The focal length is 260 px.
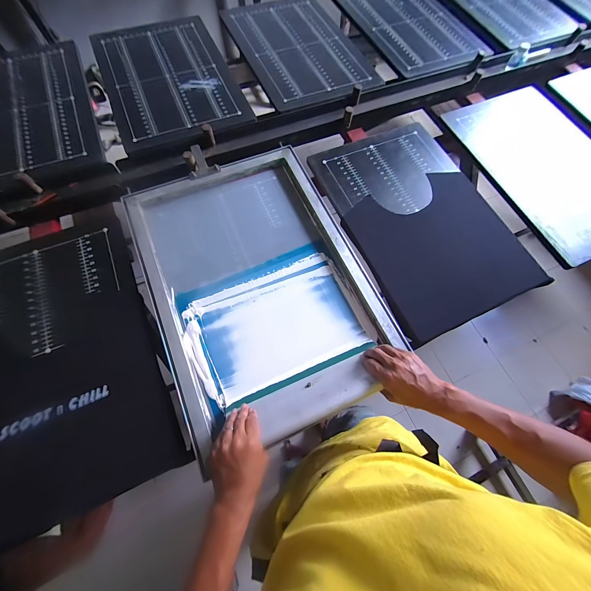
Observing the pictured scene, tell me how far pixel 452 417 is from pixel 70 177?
3.225 ft

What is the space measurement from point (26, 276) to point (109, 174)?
31.7cm

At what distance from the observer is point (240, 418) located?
42.8 cm

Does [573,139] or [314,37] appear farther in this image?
[314,37]

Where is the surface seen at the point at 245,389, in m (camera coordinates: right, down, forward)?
(-0.102, 0.192, 0.522)

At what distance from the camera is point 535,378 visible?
1.294 meters

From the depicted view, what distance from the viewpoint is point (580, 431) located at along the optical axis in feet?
3.742

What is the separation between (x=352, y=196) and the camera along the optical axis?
0.693m

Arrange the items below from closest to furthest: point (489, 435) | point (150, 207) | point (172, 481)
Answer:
point (489, 435) < point (150, 207) < point (172, 481)

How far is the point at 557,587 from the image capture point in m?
0.164

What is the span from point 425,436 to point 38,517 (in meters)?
0.839

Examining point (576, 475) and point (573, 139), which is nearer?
point (576, 475)

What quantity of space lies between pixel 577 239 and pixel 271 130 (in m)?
0.907

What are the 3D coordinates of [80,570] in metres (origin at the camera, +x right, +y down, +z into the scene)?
(-0.833, 1.069, 0.991)

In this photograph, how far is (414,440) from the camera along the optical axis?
1.589 feet

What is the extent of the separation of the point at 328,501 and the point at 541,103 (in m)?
1.273

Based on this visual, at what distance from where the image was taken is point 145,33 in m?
0.883

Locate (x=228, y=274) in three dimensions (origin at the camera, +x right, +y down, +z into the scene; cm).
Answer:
(-16.0, -5.0, 60.9)

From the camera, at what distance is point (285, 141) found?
73.9 cm

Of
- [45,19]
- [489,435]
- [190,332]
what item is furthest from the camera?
[45,19]

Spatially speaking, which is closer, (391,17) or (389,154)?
(389,154)

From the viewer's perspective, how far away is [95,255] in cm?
60.3

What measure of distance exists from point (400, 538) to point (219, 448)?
0.853 ft
